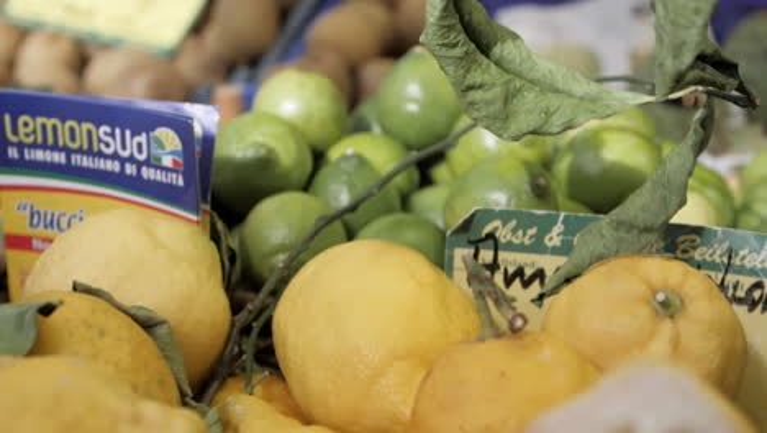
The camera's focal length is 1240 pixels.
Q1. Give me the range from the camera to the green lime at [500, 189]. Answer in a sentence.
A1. The green lime at [500, 189] is at a depth of 25.3 inches.

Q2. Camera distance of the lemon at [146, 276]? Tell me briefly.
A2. The lemon at [146, 276] is at a depth of 20.0 inches.

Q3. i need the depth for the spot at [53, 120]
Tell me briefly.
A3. The spot at [53, 120] is at a depth of 23.7 inches.

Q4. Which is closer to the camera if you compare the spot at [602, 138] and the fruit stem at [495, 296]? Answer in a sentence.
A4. Between the spot at [602, 138] and the fruit stem at [495, 296], the lens is nearest to the fruit stem at [495, 296].

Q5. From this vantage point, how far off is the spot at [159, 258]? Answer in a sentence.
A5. From where the picture was taken, the spot at [159, 258] is about 20.3 inches away.

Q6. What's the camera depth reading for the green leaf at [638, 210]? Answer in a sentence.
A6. The picture puts the green leaf at [638, 210] at a depth of 19.8 inches.

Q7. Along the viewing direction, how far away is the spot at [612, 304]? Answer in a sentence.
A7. The range from the camera to the spot at [612, 304] is 17.3 inches.

